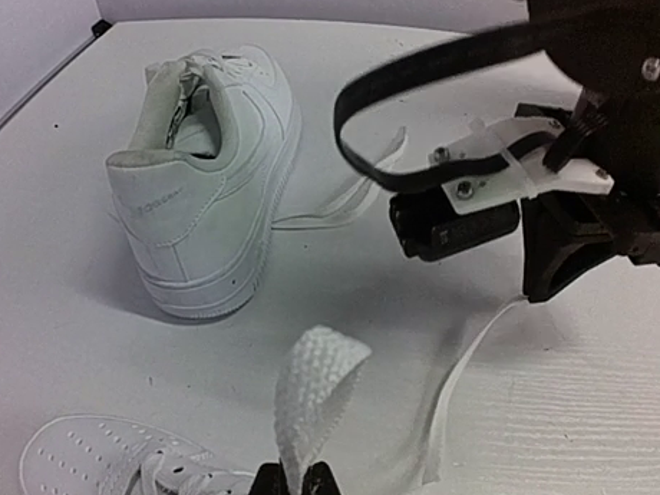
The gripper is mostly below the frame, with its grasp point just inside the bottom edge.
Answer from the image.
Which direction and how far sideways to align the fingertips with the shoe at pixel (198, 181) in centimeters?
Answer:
4.9 cm left
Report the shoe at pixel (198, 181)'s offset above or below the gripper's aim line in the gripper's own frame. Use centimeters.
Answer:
0.9 cm up
